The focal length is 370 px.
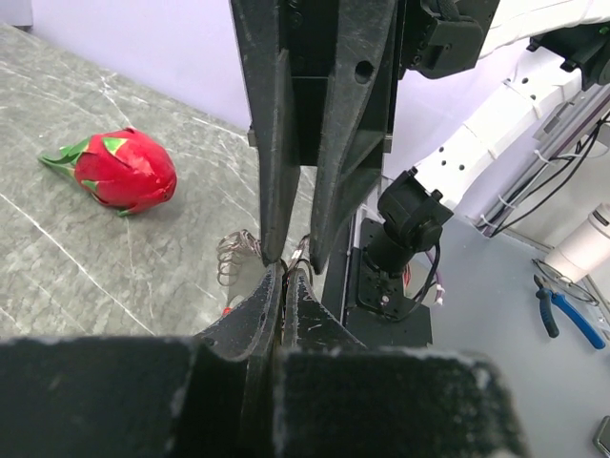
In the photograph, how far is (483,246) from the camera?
2.454 ft

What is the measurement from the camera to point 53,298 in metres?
0.350

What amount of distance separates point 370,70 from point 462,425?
13.5 cm

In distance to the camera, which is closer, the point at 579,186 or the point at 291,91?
the point at 291,91

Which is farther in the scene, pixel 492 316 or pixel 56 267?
pixel 492 316

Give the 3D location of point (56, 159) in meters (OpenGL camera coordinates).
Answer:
(-0.302, 0.087, -0.452)

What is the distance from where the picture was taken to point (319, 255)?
14.5 centimetres

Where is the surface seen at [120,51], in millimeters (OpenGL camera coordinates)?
(-365, 359, -735)

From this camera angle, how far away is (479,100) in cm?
68.1

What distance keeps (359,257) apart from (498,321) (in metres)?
0.245

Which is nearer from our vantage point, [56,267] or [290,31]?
[290,31]

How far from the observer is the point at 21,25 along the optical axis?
72.1 cm

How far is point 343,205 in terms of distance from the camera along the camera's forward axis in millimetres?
153

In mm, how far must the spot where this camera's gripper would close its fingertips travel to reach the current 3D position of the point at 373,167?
63

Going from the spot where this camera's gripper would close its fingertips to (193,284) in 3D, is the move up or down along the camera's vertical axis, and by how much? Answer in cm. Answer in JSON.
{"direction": "down", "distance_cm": 4.2}

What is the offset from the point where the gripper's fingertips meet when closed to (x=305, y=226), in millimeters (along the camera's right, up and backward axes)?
(9, 25, -429)

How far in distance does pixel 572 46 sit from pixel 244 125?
0.567 metres

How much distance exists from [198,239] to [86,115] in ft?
0.976

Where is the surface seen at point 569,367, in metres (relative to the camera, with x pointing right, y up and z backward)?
(0.406, -0.208, -0.563)

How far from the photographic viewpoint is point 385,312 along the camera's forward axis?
0.489 m

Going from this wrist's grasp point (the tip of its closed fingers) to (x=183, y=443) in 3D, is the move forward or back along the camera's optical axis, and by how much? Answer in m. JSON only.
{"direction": "back", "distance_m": 0.115}

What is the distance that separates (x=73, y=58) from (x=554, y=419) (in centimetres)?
96.3

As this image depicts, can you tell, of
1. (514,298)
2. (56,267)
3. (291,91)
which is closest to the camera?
(291,91)

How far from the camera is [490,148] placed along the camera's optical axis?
431 millimetres

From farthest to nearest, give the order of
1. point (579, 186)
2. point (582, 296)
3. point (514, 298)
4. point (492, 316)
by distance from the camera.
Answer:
point (579, 186)
point (582, 296)
point (514, 298)
point (492, 316)

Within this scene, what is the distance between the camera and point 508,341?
553mm

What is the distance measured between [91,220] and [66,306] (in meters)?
0.121
